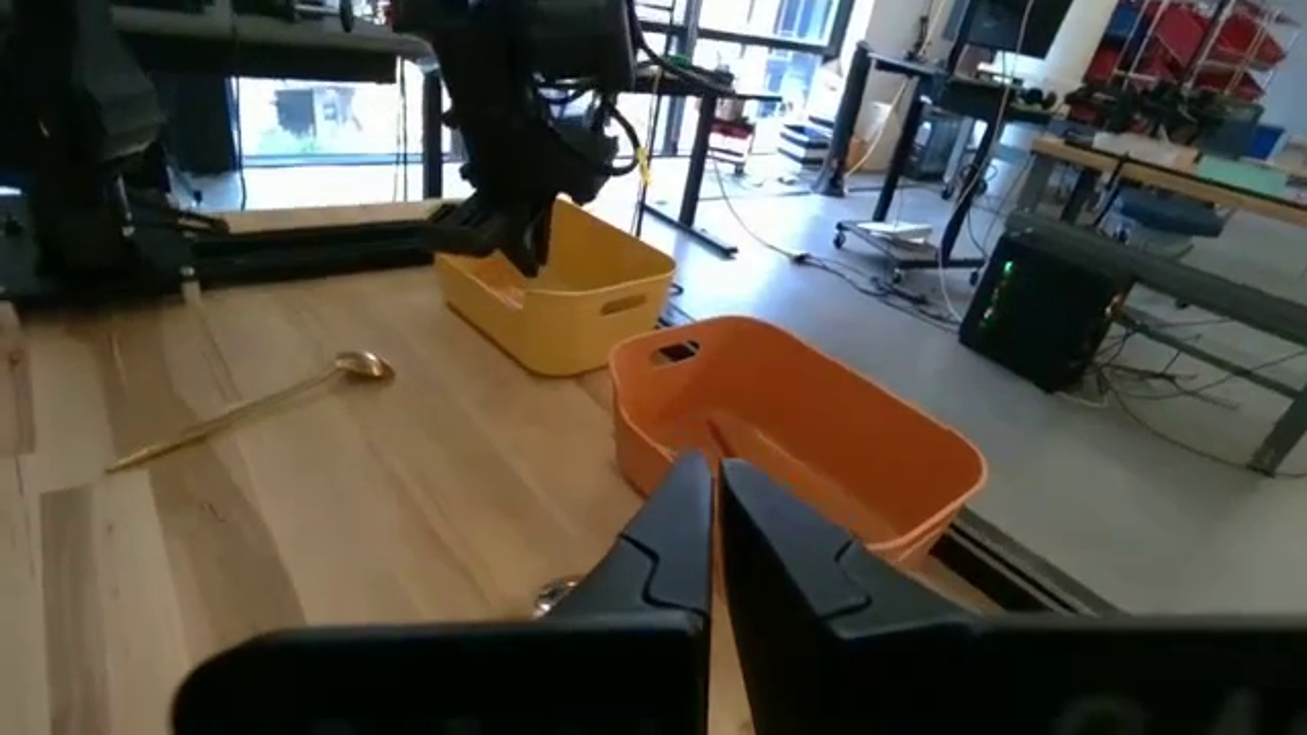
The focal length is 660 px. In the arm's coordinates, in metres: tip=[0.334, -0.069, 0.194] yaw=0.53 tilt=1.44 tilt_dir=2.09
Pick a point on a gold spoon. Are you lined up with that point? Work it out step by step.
Gold spoon: pixel (360, 366)
Going straight down, the gripper lands: below the image
Error right in the image ≈ -0.207 m
Error up in the image ≈ 0.329 m
Image right, in the arm's axes = (cos(yaw), sin(yaw)) = (cos(0.53), sin(0.53)) = (0.863, 0.506)
Image up, in the arm's axes = (-sin(yaw), cos(yaw)) = (-0.506, 0.863)
Move = error right * image right + error up * image up = -0.207 * (0.863, 0.506) + 0.329 * (-0.506, 0.863) = (-0.345, 0.179) m
Target = tip + move = (0.334, -0.069) + (-0.345, 0.179) = (-0.011, 0.110) m
Length of the move = sqrt((-0.345)^2 + 0.179^2) = 0.389 m
Lined up (within 0.02 m)? 0.389 >= 0.02, so no
